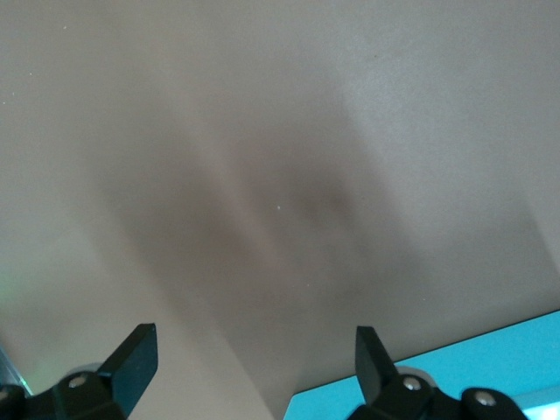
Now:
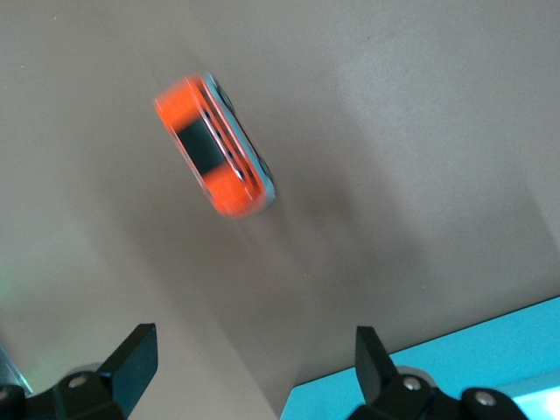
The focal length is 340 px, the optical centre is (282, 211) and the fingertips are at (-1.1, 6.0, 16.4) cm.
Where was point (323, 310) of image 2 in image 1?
[324, 320]
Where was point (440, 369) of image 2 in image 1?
[440, 377]
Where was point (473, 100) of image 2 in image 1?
[476, 119]
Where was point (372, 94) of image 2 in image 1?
[378, 111]
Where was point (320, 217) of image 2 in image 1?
[324, 228]
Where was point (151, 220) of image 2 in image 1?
[156, 226]
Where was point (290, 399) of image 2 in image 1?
[290, 406]
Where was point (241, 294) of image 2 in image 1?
[243, 301]
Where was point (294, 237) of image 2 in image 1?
[298, 248]
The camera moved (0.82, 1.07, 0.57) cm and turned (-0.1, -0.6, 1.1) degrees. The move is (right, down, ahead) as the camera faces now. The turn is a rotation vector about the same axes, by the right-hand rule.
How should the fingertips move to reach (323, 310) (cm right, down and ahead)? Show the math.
In image 1: (324, 320)
Lens distortion: small
Without the rotation = (324, 320) rotated by (0.1, 0.6, -1.1) degrees = (330, 319)
Shift in y = 319 - 310 = 9 px, too small to triangulate
Estimated depth ≈ 35.3 cm
Right of the camera = (x - centre x) * depth / focal length = (323 - 282) * 35.3 / 340 = 4.3 cm
Down from the camera = (y - centre y) * depth / focal length = (310 - 211) * 35.3 / 340 = 10.3 cm
Offset = (right, down, depth) - fingertips = (4.3, 10.3, 35.3) - (-1.1, 6.0, 16.4) = (5.4, 4.3, 18.9) cm
Between the fingers? no
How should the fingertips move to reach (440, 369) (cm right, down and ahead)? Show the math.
In image 1: (440, 377)
Lens distortion: small
Without the rotation = (440, 377) rotated by (0.1, 0.6, -1.1) degrees = (447, 374)
Shift in x = 447 - 440 = 7 px, too small to triangulate
Estimated depth ≈ 28.6 cm
Right of the camera ≈ 13.5 cm
Down from the camera ≈ 13.5 cm
Offset = (right, down, depth) - fingertips = (13.5, 13.5, 28.6) - (-1.1, 6.0, 16.4) = (14.6, 7.5, 12.2) cm
Between the fingers? no
